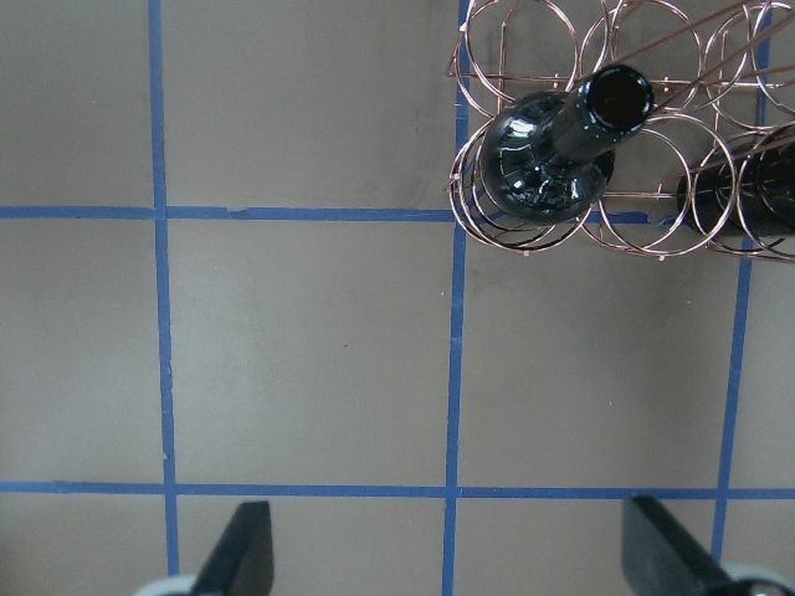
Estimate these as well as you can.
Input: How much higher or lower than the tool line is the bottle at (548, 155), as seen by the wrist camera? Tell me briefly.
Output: Looks like 4.6 inches up.
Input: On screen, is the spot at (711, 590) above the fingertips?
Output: No.
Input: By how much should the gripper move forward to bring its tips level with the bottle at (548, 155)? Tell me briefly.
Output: About 5.0 inches.
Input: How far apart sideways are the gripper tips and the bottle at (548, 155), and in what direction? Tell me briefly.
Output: About 2.3 inches right, I think.
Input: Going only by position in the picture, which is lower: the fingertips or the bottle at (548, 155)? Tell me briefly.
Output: In the picture, the fingertips appear lower than the bottle at (548, 155).
